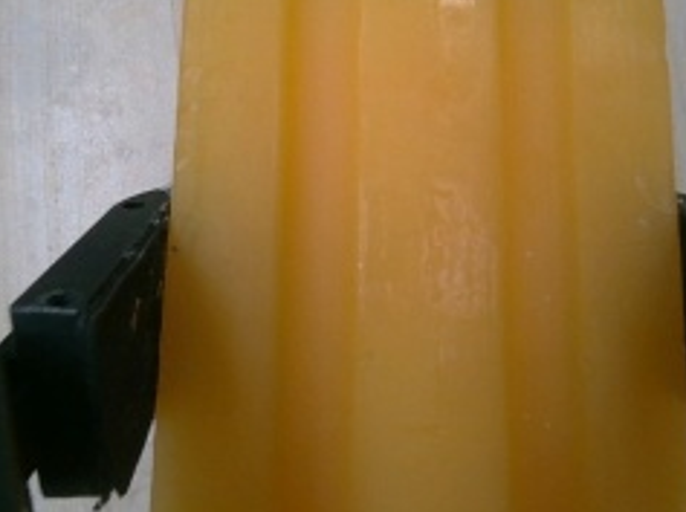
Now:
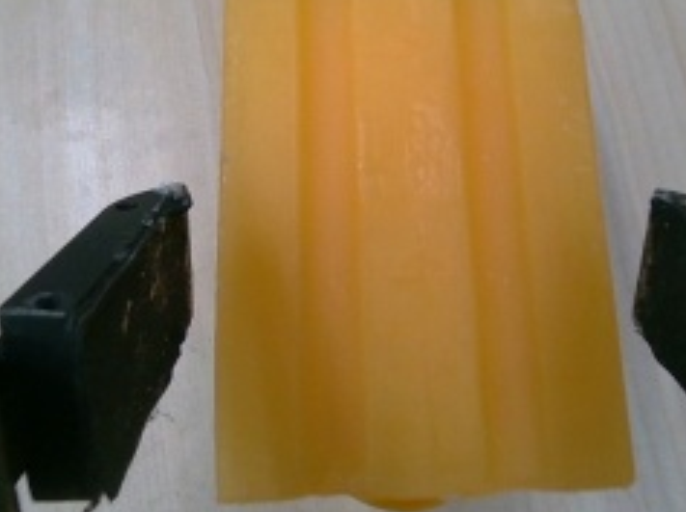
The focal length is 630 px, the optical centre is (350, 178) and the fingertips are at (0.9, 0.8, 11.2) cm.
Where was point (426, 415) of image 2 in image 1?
out of view
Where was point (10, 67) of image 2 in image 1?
out of view
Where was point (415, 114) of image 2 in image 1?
[439, 191]
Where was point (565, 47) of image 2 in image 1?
[646, 103]
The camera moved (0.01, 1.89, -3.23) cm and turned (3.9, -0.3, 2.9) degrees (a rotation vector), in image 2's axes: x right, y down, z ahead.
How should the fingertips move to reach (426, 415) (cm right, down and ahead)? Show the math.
Match in image 1: out of view, so can't triangulate
Depth by eye ≈ 10.6 cm
Right of the camera = (x - centre x) × depth / focal length = (426 - 350) × 10.6 / 630 = 1.3 cm
Down from the camera = (y - centre y) × depth / focal length = (415 - 178) × 10.6 / 630 = 4.0 cm
From the fingertips = (right, down, depth) - fingertips = (1.3, 4.0, 10.6) - (0.9, 0.8, 11.2) = (0.4, 3.2, -0.6) cm
Between the fingers? no
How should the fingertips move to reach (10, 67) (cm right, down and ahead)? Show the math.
Match in image 1: out of view, so can't triangulate
Depth by eye ≈ 21.1 cm
Right of the camera = (x - centre x) × depth / focal length = (10 - 350) × 21.1 / 630 = -11.4 cm
Down from the camera = (y - centre y) × depth / focal length = (67 - 178) × 21.1 / 630 = -3.7 cm
From the fingertips = (right, down, depth) - fingertips = (-11.4, -3.7, 21.1) - (0.9, 0.8, 11.2) = (-12.3, -4.5, 9.9) cm
Between the fingers? no
